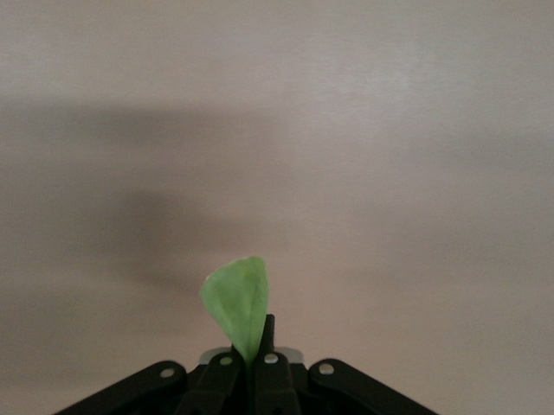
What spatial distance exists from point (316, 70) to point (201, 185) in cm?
13.4

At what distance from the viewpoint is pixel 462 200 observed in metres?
0.309

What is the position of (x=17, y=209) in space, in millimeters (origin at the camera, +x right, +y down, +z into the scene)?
(-224, 1, 284)

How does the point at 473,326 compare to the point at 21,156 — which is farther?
the point at 473,326

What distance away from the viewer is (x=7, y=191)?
0.914 feet

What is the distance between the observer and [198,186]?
11.36 inches

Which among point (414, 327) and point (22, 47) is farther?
point (414, 327)

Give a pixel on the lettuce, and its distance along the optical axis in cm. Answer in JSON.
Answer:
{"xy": [239, 304], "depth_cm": 13.4}

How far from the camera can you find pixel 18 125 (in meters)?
0.264

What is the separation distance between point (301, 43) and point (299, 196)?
0.124m

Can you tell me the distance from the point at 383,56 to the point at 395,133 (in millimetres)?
63

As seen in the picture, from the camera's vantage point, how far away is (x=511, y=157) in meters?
0.300

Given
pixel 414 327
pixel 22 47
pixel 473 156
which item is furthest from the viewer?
pixel 414 327

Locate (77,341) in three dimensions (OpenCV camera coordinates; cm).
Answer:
(-19.8, 13.0, 32.5)

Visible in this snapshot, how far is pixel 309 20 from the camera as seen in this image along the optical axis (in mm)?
256

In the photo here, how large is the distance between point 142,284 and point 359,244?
0.207 meters

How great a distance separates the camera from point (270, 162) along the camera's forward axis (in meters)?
0.287

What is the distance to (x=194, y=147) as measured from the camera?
0.279 m
